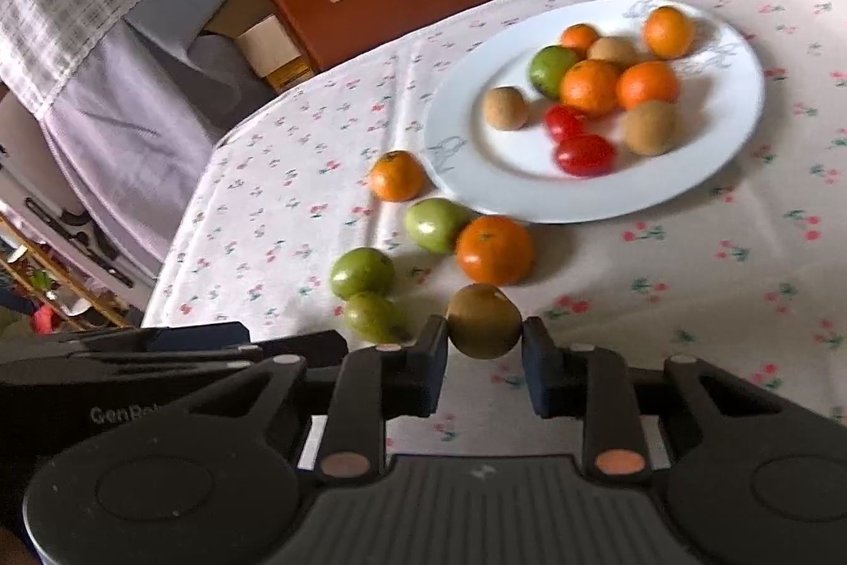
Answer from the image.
If you number the objects in this photo along a horizontal line so that the dull yellow-brown round fruit at pixel (646, 128) gets a larger number than the brown fruit at pixel (504, 108), do you start counting from the left or right? Return JSON.
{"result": "left"}
The gripper is over the dull yellow-brown round fruit at pixel (646, 128) and must go to the brown fruit at pixel (504, 108). Which way across the image should it move, right or left? Return JSON.
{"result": "left"}
